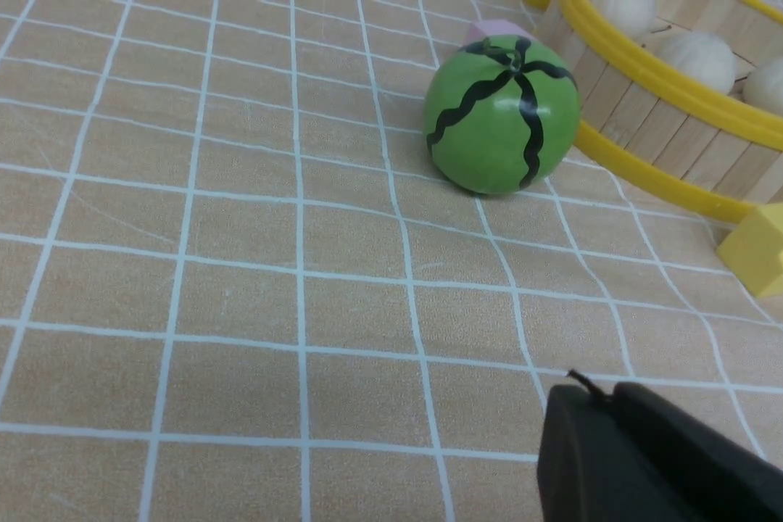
(1) Do you know how wide the watermelon is?
Solution: 7.2 centimetres
(2) What's the distance to the watermelon from the camera position?
Solution: 29.1 centimetres
